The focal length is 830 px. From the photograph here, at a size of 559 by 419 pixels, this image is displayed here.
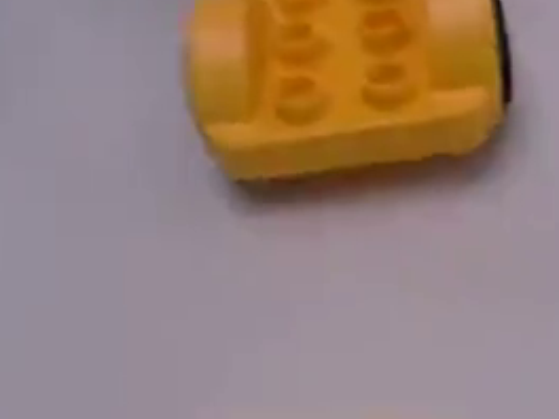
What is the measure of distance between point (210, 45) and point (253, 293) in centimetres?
4.6

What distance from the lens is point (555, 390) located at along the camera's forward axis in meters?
0.125

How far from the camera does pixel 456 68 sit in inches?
5.72

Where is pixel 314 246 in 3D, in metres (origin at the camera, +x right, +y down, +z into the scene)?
(0.007, 0.007, 0.156)

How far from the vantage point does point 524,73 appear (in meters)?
0.173

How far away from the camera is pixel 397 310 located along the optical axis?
0.142 metres

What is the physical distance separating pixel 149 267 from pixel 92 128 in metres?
0.047

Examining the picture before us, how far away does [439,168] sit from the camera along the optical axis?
0.161 metres

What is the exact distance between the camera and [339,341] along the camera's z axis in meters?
0.140

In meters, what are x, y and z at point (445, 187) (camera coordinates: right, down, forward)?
(0.032, -0.004, 0.157)

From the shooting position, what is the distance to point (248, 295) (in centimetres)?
15.2

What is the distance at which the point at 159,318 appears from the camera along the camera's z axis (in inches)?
6.02

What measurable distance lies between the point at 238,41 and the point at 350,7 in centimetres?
2.6

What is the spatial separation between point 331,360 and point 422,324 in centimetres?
1.7

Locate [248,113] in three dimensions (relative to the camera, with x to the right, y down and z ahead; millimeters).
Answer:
(-5, -17, 153)

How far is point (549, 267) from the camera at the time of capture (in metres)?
0.140
